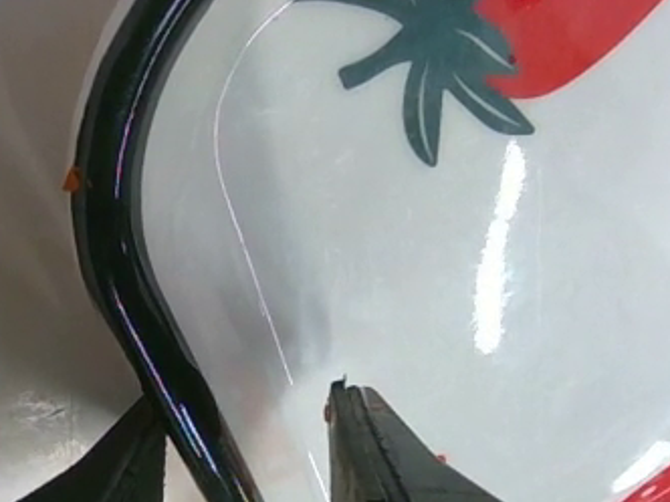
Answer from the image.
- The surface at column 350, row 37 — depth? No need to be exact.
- 0.12 m
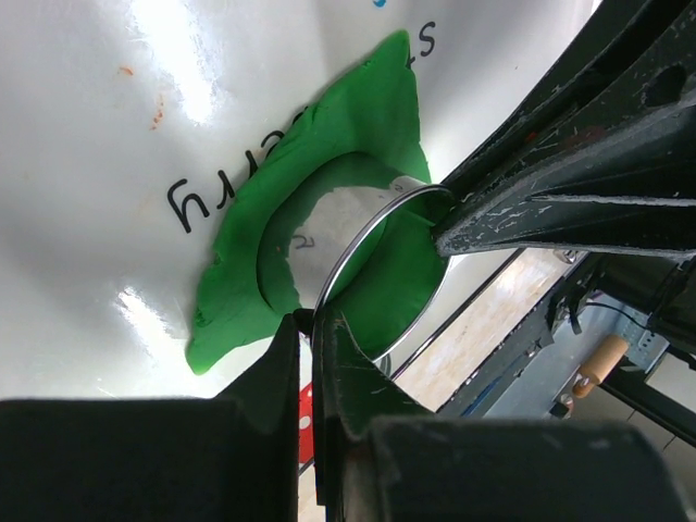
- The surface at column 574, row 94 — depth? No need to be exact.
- 0.13 m
